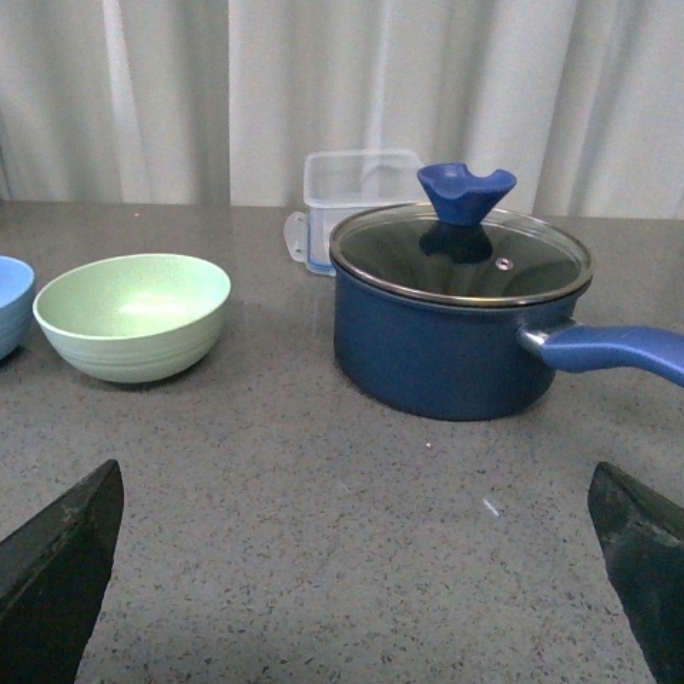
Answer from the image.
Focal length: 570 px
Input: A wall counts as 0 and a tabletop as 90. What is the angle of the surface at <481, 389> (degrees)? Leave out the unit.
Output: 5
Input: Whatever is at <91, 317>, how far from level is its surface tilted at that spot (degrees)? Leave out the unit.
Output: 59
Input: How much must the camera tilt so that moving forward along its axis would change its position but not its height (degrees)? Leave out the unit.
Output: 30
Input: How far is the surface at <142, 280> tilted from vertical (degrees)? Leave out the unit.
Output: 19
